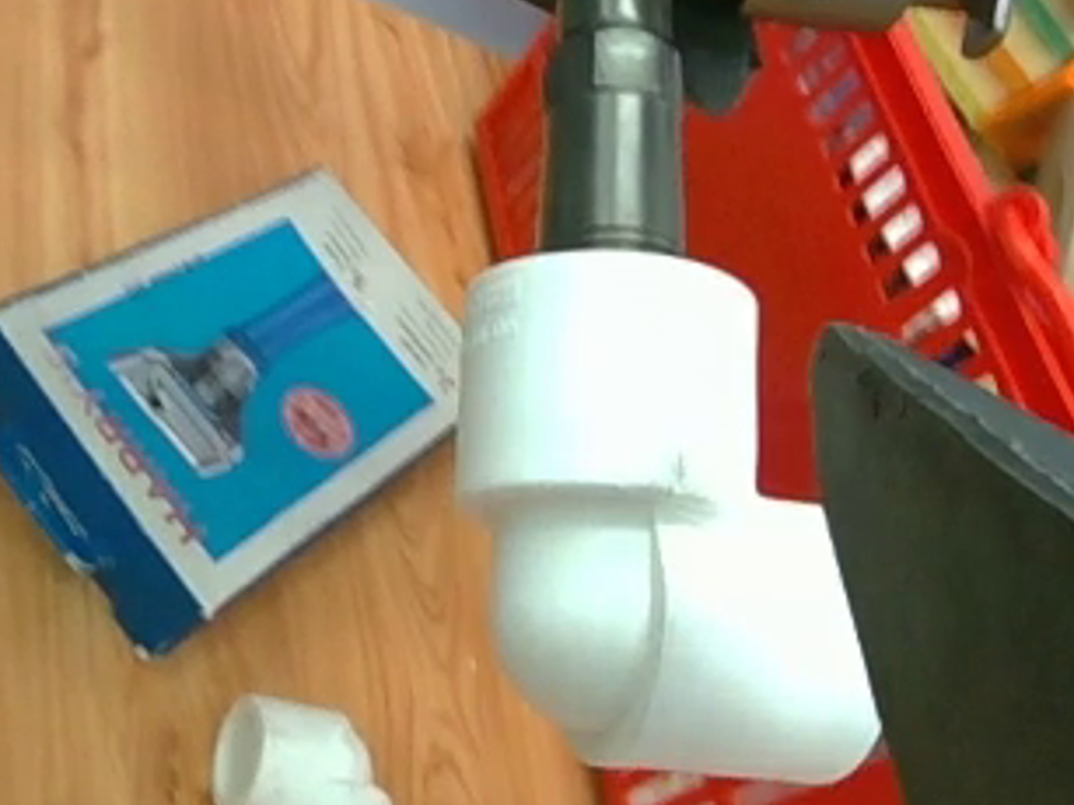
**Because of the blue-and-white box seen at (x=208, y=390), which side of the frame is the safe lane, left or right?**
right

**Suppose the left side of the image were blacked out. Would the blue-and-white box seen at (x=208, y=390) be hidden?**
yes

